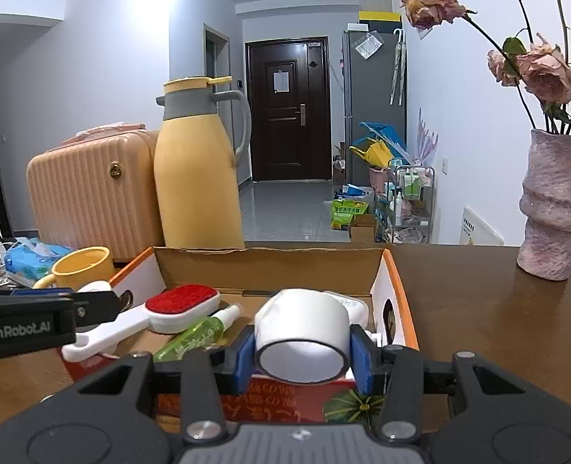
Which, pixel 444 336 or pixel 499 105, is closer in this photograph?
pixel 444 336

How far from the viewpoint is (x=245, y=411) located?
0.753ft

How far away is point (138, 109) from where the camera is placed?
2.592 meters

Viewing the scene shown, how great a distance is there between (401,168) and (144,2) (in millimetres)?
2609

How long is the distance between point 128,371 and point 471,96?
158.3 cm

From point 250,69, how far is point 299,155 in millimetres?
1472

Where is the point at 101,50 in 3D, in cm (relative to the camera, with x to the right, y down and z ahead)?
(-175.0, -174.1, 243.2)

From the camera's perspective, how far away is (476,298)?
403 millimetres

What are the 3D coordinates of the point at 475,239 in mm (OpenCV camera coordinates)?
(780, 20, 1205)

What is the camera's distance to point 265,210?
141.93 inches

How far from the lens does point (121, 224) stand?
1.732ft

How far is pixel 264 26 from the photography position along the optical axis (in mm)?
4092

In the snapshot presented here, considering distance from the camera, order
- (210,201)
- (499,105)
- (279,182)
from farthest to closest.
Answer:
(279,182), (499,105), (210,201)

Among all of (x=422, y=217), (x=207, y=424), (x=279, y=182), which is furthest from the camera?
(x=279, y=182)

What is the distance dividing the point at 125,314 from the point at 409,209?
1929 mm

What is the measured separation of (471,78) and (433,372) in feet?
5.062

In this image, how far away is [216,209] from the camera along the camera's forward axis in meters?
0.522

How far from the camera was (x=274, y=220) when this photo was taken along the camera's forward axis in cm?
328.0

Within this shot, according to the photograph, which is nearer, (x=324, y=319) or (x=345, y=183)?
(x=324, y=319)

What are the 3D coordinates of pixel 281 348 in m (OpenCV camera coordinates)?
(-0.002, 0.047, 0.127)

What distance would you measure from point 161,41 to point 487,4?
8.127ft

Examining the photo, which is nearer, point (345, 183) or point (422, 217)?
point (422, 217)

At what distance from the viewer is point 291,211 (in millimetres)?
3506
